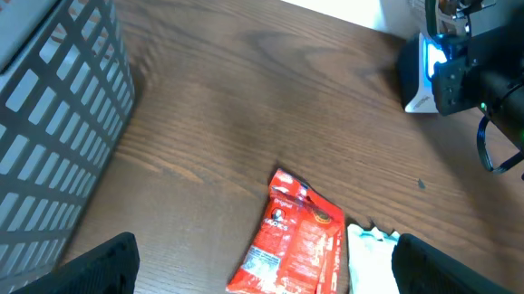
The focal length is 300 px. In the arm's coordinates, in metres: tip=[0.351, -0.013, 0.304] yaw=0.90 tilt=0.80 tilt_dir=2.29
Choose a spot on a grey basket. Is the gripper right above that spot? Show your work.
Grey basket: at (53, 91)
Where the gripper would land: (218, 246)
Error right in the picture ≈ -0.128 m
Error up in the picture ≈ 0.102 m
Picture right, in the arm's axes = (cos(yaw), sin(yaw)) = (cos(0.90), sin(0.90)) = (0.622, 0.783)
Picture up, in the arm's axes = (-sin(yaw), cos(yaw)) = (-0.783, 0.622)
Move = error right × picture right + error up × picture up = -0.128 × (0.622, 0.783) + 0.102 × (-0.783, 0.622) = (-0.159, -0.037) m
New position = tip + move = (0.351, -0.013) + (-0.159, -0.037) = (0.192, -0.050) m
Length of the move = √((-0.159)² + (-0.037)²) = 0.163 m
Lined up (within 0.02 m)? 0.163 ≥ 0.02, so no
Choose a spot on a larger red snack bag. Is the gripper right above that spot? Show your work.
Larger red snack bag: at (286, 276)
Where the gripper would land: (218, 246)
Error right in the picture ≈ 0.082 m
Error up in the picture ≈ -0.033 m
Picture right, in the arm's axes = (cos(yaw), sin(yaw)) = (cos(0.90), sin(0.90)) = (0.622, 0.783)
Picture up, in the arm's axes = (-sin(yaw), cos(yaw)) = (-0.783, 0.622)
Move = error right × picture right + error up × picture up = 0.082 × (0.622, 0.783) + (-0.033) × (-0.783, 0.622) = (0.077, 0.044) m
New position = tip + move = (0.351, -0.013) + (0.077, 0.044) = (0.428, 0.031) m
Length of the move = √(0.077² + 0.044²) = 0.089 m
Lined up (within 0.02 m)? 0.089 ≥ 0.02, so no
